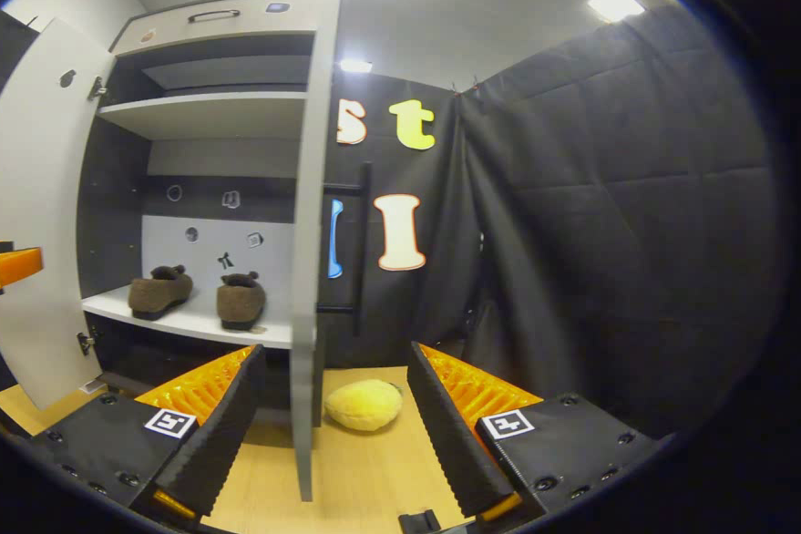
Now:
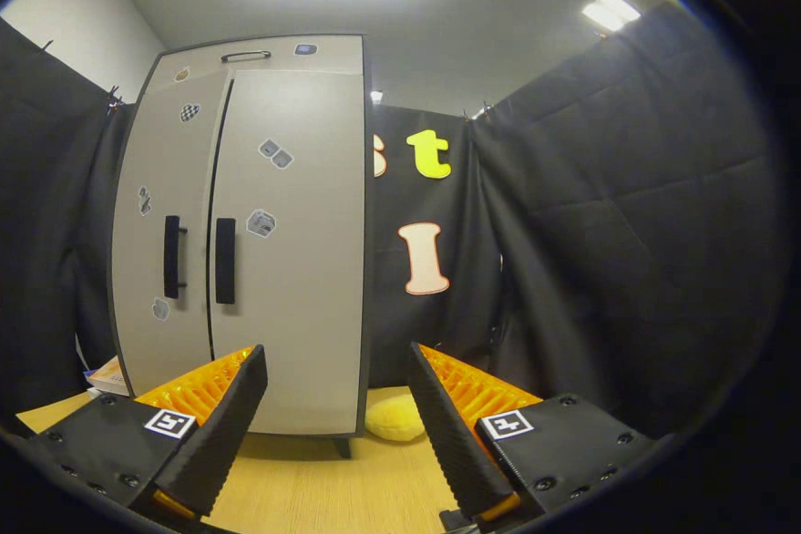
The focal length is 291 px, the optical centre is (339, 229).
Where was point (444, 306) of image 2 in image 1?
[419, 284]
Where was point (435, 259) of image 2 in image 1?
[411, 233]
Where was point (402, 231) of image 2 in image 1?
[378, 202]
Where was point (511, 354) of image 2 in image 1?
[487, 338]
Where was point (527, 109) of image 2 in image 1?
[519, 86]
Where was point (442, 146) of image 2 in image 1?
[427, 117]
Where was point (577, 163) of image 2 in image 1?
[569, 144]
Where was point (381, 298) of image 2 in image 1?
[351, 272]
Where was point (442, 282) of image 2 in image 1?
[418, 259]
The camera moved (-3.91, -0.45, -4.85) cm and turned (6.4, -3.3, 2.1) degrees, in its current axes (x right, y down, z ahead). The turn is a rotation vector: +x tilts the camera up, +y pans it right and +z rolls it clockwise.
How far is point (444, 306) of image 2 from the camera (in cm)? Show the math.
In image 1: (419, 284)
Lens distortion: too large to triangulate
Depth by eye ≈ 104.7 cm
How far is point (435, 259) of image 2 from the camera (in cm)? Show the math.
In image 1: (411, 233)
Lens distortion: small
With the camera's turn undone = (411, 233) rotated by (-6.4, 3.3, -2.1) degrees = (430, 263)
Parallax in x = 430 - 435 = -5 px, too small to triangulate
Depth by eye ≈ 105.8 cm
